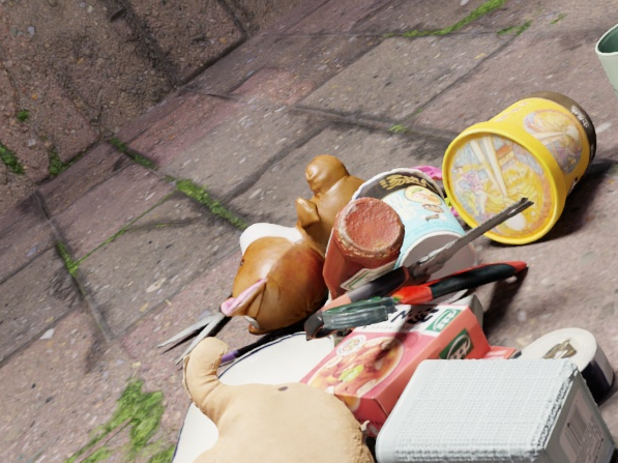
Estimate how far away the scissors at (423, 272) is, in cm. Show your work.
Edges: (304, 328), (532, 205)
True size across the line of sight ≈ 21.4 cm
Size in pixels = √((532 - 304)² + (328 - 205)²) = 259 px
Focal length ≈ 950 px
Depth = focal length × true size / size in pixels = 950 × 21.4 / 259 = 78.5 cm
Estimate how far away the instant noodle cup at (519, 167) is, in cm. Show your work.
Edges: (443, 155), (595, 155)
True size across the line of sight ≈ 14.2 cm
Size in pixels = 595 - 443 = 152 px
Depth = focal length × true size / size in pixels = 950 × 14.2 / 152 = 88.8 cm
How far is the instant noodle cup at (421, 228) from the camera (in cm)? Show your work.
Edges: (384, 171), (445, 273)
True size across the line of sight ≈ 11.2 cm
Size in pixels = √((445 - 384)² + (273 - 171)²) = 119 px
Depth = focal length × true size / size in pixels = 950 × 11.2 / 119 = 89.4 cm
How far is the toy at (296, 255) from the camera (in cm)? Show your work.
Edges: (319, 155), (262, 334)
True size across the line of sight ≈ 19.3 cm
Size in pixels = √((319 - 262)² + (334 - 155)²) = 188 px
Depth = focal length × true size / size in pixels = 950 × 19.3 / 188 = 97.5 cm
